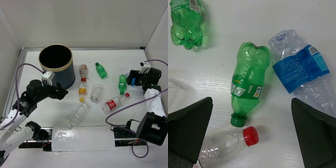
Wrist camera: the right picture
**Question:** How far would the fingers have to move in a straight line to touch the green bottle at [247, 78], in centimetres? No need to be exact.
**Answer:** 9

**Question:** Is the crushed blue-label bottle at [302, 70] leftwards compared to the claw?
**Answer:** no

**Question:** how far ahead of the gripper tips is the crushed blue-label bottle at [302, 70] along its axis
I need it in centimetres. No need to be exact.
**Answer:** 9

